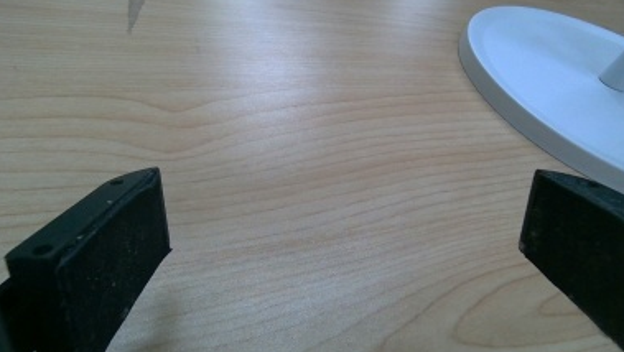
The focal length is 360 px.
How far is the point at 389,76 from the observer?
214 mm

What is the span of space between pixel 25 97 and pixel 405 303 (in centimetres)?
17.3

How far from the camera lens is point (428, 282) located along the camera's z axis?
0.426 ft

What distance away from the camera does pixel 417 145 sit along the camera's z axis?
0.178 meters

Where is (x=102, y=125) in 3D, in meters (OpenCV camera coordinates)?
(-0.087, -0.021, 0.146)

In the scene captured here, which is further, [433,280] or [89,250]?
[433,280]

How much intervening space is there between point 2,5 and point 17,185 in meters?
0.127

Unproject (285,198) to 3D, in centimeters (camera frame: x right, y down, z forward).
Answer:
(-1.0, 0.9, 14.1)

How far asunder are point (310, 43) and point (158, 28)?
88mm

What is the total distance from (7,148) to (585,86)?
0.317 metres

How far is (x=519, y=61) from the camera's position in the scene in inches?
9.42

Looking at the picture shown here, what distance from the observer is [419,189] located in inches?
6.24

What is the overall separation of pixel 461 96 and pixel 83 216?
0.209 m

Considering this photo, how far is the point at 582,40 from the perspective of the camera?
289 millimetres

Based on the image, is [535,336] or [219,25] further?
[219,25]

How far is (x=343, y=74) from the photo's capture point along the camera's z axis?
205mm

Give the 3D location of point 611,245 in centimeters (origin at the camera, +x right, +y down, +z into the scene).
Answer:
(5.6, 1.3, 6.7)

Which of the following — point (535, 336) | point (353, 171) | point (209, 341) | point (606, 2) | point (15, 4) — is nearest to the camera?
point (209, 341)

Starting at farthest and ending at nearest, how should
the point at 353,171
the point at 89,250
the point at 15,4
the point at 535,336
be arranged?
1. the point at 15,4
2. the point at 353,171
3. the point at 535,336
4. the point at 89,250

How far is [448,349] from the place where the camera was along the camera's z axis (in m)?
0.116

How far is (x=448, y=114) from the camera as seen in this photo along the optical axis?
0.201m

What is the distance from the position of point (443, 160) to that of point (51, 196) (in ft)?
0.538

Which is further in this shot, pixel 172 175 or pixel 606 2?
pixel 606 2
